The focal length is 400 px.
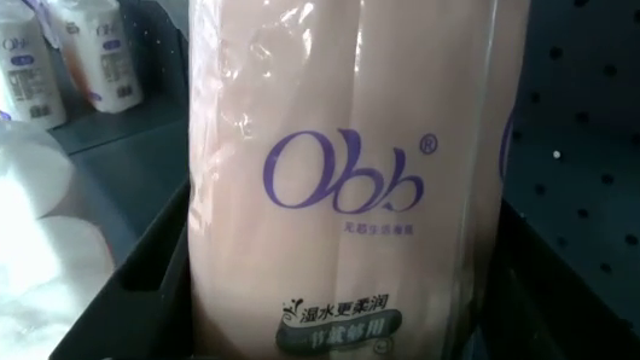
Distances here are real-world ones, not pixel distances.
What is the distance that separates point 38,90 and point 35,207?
419mm

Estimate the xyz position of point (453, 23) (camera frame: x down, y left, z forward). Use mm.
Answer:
(-26, -22, 67)

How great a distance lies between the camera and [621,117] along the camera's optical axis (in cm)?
21.2

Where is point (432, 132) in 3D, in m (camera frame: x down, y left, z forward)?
(-0.008, -0.020, 0.070)

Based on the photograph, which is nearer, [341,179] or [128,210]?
[341,179]

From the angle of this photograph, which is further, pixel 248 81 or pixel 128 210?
pixel 128 210

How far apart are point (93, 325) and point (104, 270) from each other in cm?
11.6

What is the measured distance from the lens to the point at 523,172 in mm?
259

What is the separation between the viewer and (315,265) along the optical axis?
0.237 ft

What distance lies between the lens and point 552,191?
25.0cm

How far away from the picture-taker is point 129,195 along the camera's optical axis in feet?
1.57

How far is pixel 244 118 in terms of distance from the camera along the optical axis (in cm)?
6.8

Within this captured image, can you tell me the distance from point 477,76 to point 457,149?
1.3 centimetres

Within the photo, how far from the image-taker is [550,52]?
223 mm

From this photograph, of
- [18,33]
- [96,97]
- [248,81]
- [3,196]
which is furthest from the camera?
[96,97]

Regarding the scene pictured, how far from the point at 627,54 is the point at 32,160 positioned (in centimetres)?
31.6

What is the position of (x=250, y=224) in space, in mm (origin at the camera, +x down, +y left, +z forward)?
(8, 13, 71)

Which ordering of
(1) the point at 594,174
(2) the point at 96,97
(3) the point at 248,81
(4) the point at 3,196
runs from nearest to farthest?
(3) the point at 248,81 → (4) the point at 3,196 → (1) the point at 594,174 → (2) the point at 96,97

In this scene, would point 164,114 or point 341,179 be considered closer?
point 341,179

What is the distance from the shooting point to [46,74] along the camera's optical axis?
51.0 cm

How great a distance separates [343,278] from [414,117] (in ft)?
0.10

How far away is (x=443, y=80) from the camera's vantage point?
6.9cm

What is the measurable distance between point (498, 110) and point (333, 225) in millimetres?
39
